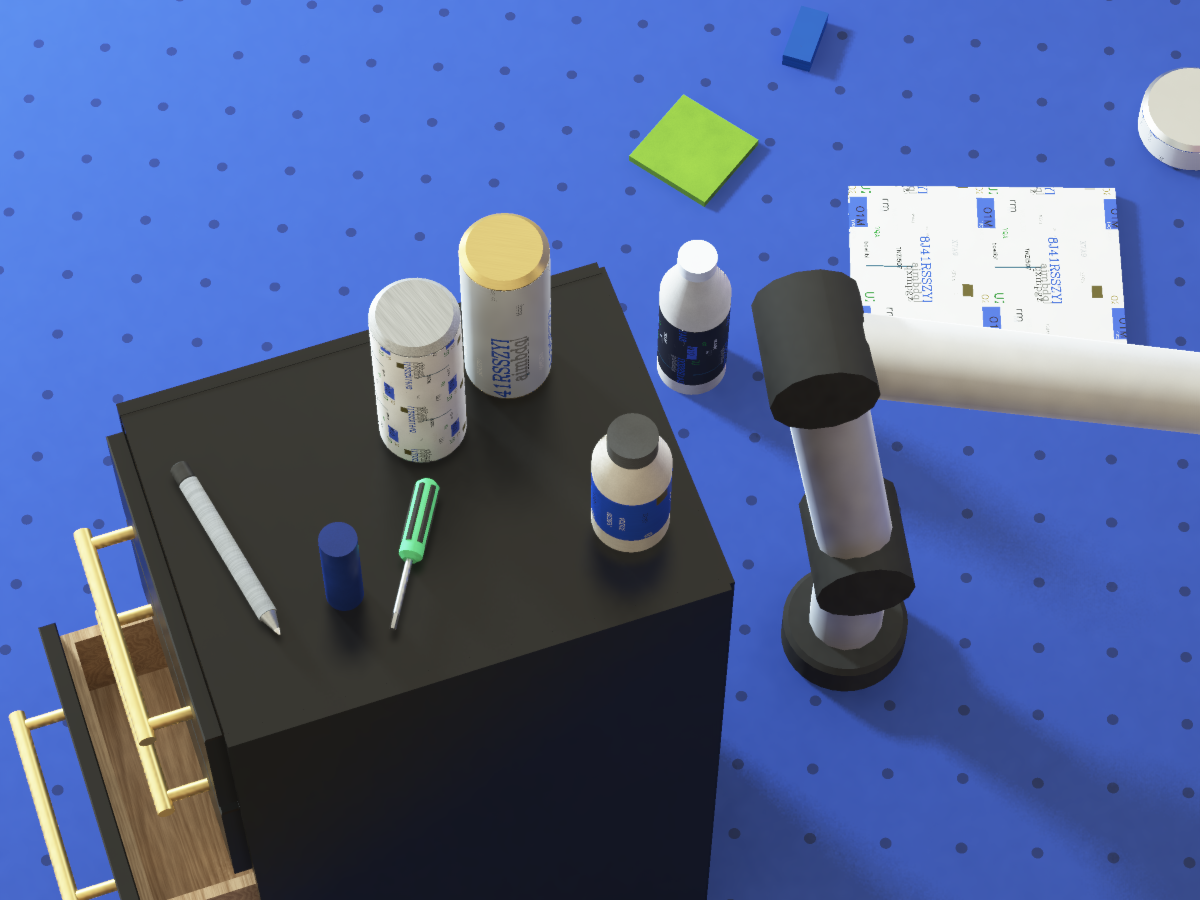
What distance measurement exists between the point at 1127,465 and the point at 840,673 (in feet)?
1.007

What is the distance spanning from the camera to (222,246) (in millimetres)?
2814

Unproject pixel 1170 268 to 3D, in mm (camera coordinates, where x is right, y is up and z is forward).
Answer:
(462, 147, 2809)

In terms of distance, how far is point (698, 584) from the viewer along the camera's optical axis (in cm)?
205.4

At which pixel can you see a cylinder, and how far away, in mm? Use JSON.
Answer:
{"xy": [341, 566], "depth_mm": 1994}

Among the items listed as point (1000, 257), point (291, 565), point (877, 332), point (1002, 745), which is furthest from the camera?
point (1000, 257)

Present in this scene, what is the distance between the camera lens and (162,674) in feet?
7.801

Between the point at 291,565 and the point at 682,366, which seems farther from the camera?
the point at 682,366

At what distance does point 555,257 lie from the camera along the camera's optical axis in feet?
9.223

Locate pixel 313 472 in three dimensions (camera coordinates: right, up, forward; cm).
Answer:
(-17.3, -1.4, 208.9)

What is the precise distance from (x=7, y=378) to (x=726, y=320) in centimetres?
57.5

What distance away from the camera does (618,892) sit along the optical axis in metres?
2.415

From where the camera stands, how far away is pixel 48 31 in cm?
291.6

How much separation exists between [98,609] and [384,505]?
18.8 centimetres

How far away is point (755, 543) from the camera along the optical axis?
2.686 meters

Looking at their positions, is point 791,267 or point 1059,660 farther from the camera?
point 791,267

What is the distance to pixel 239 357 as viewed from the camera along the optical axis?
276.4cm

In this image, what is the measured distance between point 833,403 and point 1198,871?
54.7 cm

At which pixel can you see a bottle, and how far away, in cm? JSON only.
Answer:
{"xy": [693, 321], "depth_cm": 265.1}
